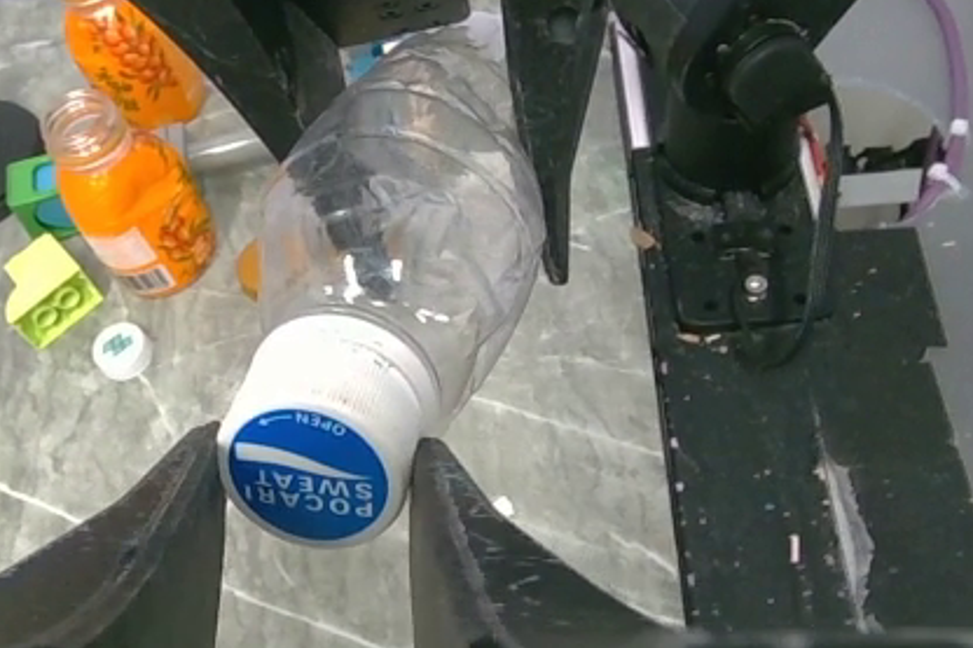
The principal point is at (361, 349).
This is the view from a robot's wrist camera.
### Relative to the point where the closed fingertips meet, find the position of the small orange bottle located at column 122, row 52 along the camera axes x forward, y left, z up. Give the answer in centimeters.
(38.2, 13.3, 19.1)

